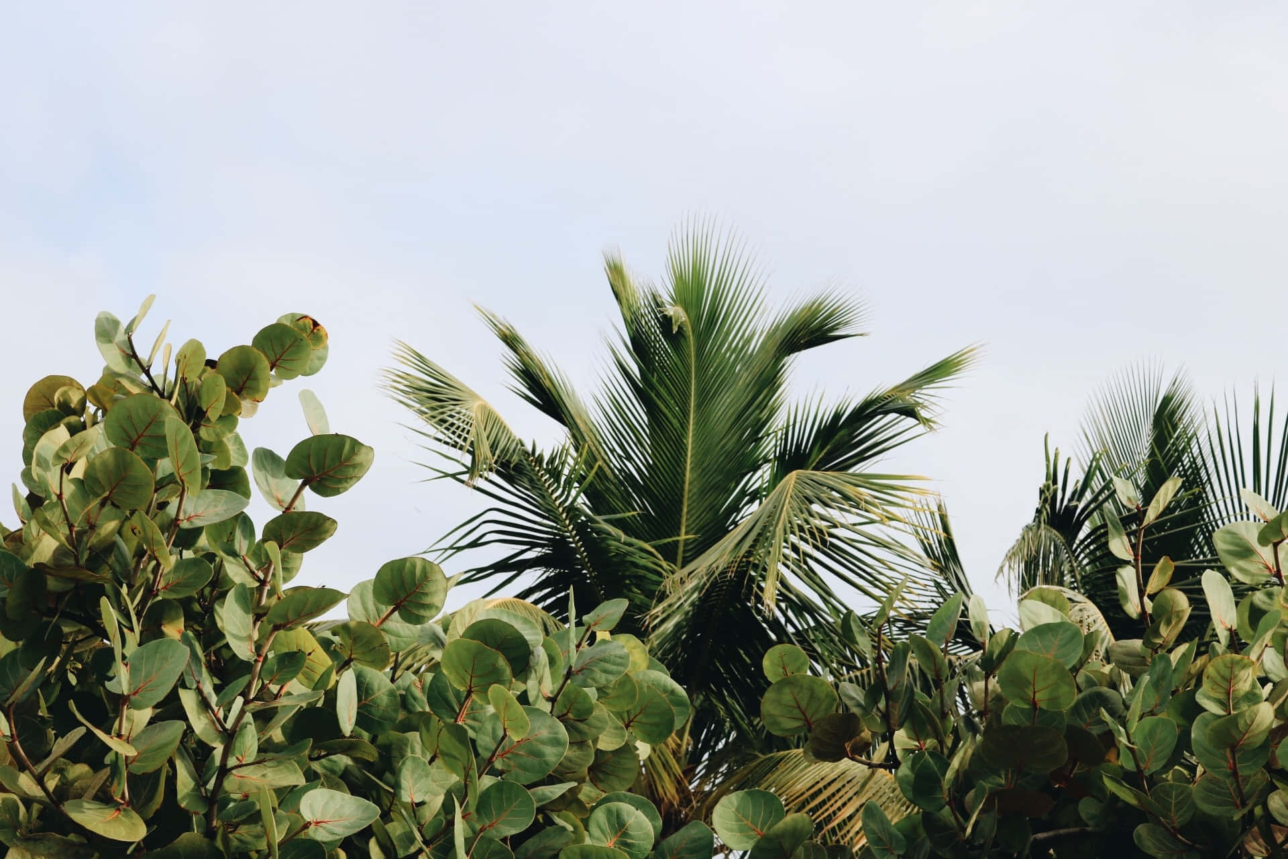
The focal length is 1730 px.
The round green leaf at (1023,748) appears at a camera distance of 345.1 centimeters.
